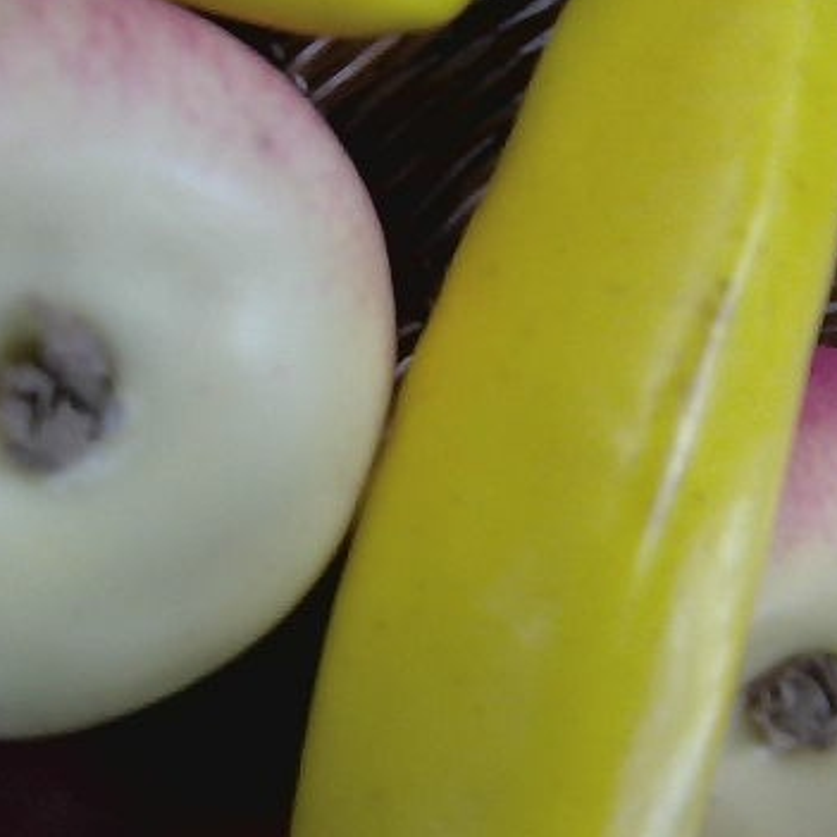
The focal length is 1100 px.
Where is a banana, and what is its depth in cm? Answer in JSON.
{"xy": [549, 587], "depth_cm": 9.5}
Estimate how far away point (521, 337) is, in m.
0.10
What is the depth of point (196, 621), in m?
0.10
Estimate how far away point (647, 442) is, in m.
0.10
